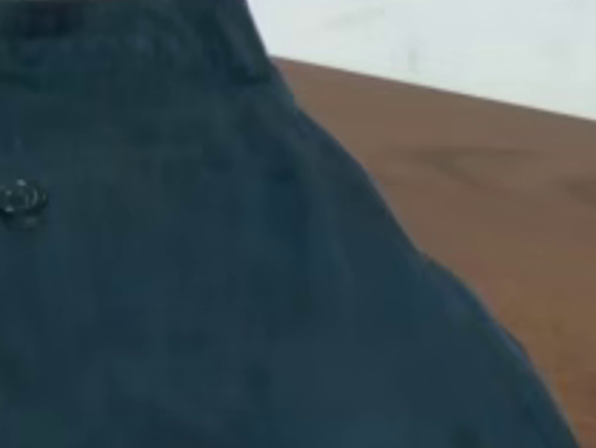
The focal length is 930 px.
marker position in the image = not in frame
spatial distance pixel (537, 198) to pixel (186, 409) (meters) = 0.305
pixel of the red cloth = not in the image
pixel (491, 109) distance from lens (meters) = 0.592
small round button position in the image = (9, 195)
